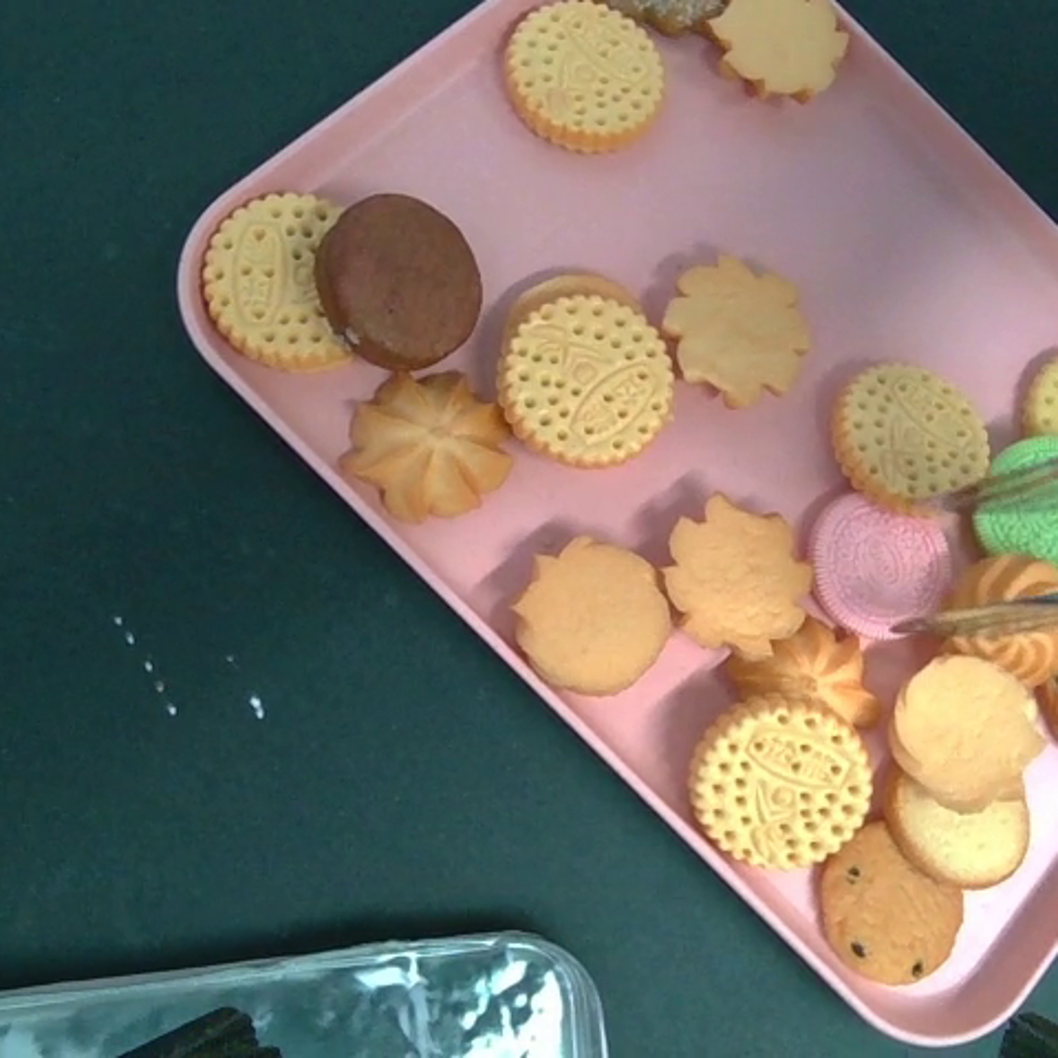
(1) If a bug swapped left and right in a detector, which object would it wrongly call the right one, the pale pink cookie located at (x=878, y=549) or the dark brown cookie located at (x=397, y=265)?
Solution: the dark brown cookie
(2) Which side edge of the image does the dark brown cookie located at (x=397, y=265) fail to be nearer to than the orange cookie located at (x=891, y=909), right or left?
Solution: right
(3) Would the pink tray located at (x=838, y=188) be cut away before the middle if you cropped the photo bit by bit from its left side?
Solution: no
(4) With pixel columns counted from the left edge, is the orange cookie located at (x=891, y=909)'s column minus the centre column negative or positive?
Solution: positive
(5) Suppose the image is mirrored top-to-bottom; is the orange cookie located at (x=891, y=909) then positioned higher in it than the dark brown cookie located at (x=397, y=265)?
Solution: yes
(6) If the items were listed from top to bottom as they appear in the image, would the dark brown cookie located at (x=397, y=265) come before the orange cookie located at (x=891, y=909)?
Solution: yes
